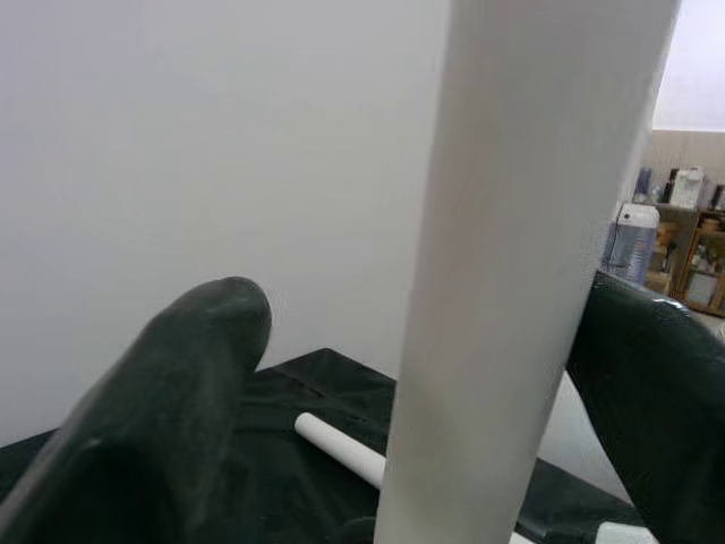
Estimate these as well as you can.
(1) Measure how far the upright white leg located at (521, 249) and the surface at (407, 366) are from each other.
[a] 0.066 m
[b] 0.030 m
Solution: b
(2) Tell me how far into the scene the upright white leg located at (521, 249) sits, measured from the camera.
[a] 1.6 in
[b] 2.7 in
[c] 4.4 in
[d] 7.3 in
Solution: b
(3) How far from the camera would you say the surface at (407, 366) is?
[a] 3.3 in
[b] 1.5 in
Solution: a
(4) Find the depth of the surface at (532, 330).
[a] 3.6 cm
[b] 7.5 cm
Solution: b
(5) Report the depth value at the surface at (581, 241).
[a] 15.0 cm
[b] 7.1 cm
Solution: b
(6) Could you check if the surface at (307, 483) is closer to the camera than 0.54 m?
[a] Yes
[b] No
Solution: a
